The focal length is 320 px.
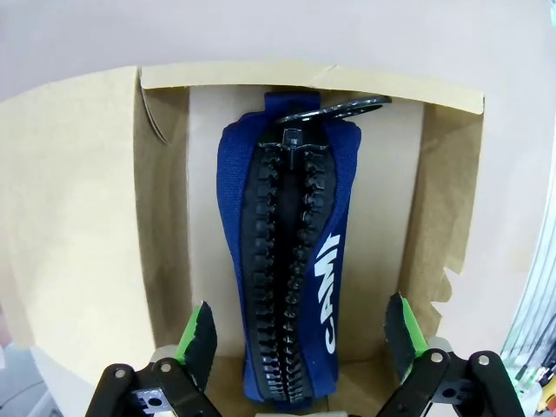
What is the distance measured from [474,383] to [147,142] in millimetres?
189

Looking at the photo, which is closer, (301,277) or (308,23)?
(301,277)

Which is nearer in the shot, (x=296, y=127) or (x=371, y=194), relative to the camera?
(x=296, y=127)

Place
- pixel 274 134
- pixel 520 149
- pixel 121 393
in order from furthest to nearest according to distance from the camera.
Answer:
1. pixel 520 149
2. pixel 274 134
3. pixel 121 393

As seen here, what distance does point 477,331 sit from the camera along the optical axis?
27.6 centimetres

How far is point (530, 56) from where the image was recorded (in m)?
0.201

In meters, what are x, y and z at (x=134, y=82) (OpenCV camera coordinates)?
(-0.073, -0.065, 0.138)

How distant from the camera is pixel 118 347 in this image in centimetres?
18.9

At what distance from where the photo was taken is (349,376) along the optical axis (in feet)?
0.847

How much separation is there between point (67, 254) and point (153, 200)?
0.077m

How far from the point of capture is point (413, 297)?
22.1cm

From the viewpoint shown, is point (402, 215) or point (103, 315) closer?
point (103, 315)

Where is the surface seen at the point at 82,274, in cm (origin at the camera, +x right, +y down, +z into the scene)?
(-13.1, 4.1, 18.0)

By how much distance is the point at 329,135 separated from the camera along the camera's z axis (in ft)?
0.477

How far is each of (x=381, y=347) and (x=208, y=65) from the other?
28.1 centimetres

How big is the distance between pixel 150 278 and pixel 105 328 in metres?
0.061

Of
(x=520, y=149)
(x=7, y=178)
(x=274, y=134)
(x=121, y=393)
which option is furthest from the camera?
(x=520, y=149)

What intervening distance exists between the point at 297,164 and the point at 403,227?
145 millimetres

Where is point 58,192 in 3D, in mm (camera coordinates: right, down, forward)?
(-142, -13, 168)

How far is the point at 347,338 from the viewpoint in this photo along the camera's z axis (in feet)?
0.905

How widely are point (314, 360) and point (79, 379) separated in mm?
332

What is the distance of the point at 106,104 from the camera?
0.144 meters

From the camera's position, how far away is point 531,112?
21.6cm
